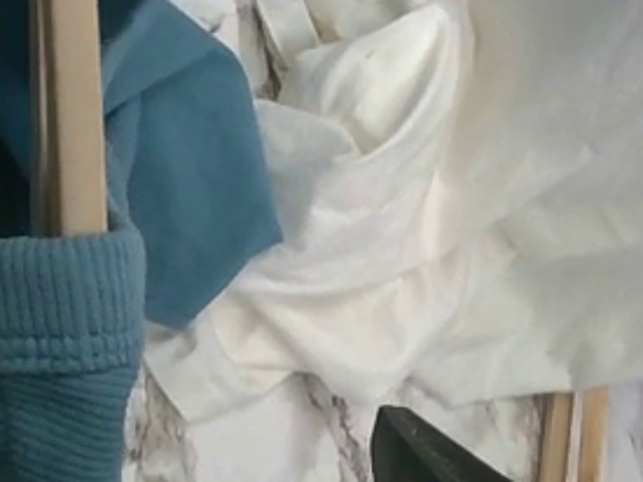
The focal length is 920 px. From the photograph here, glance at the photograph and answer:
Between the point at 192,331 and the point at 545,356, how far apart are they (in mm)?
237

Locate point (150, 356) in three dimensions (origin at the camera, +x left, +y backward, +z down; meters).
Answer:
(0.083, -0.438, 0.056)

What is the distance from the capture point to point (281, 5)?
486 mm

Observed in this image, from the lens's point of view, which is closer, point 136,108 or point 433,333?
point 136,108

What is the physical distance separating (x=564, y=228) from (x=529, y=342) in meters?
0.081

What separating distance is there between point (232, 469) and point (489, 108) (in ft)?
0.738

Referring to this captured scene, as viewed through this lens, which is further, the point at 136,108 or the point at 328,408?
the point at 328,408

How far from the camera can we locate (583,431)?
563mm

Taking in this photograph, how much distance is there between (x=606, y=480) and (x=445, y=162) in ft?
0.843

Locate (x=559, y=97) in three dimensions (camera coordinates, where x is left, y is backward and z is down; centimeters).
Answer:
(-10.9, -44.9, -6.6)

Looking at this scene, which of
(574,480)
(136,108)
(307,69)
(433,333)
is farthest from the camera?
(574,480)

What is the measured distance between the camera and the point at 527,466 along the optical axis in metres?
0.578

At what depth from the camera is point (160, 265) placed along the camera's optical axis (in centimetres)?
41.7

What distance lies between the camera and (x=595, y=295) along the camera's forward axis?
55.7cm

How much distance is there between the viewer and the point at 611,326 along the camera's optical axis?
0.557 metres

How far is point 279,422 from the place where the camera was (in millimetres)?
483

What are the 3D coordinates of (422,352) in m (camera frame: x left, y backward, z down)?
(-0.052, -0.494, 0.059)

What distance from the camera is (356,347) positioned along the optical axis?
1.556ft

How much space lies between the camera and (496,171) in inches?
19.42

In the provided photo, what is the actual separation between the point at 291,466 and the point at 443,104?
201 millimetres

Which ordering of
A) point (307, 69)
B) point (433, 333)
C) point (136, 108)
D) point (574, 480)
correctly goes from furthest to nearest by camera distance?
point (574, 480)
point (433, 333)
point (307, 69)
point (136, 108)

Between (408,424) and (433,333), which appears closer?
(408,424)

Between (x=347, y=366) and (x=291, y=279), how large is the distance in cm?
5.9
